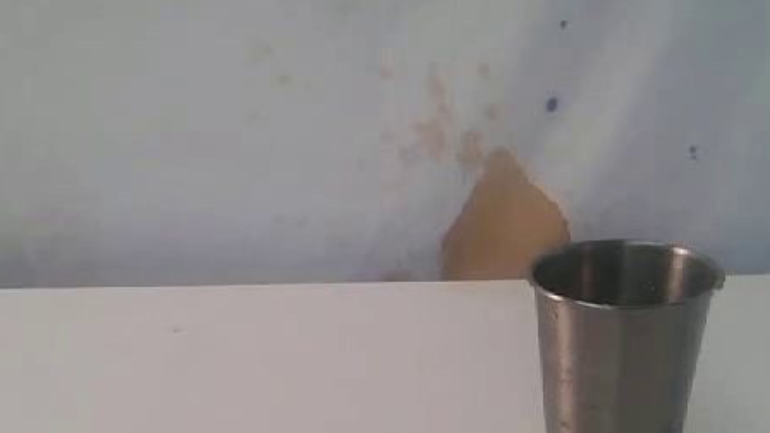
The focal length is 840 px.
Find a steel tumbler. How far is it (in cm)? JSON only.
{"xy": [621, 378], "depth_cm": 38.9}
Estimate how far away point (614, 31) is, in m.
0.661
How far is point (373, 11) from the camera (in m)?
0.672
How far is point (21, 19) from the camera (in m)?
0.703
